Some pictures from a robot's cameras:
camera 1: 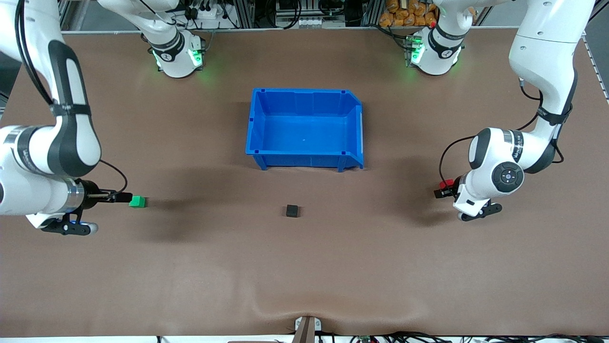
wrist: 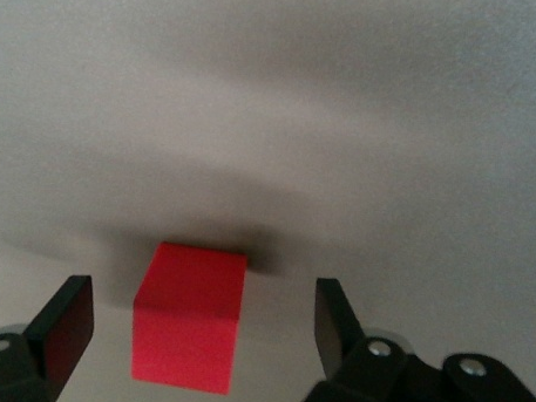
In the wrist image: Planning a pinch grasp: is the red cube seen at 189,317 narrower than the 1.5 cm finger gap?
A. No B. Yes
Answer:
A.
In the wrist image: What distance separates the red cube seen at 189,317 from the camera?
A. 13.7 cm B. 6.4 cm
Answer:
A.
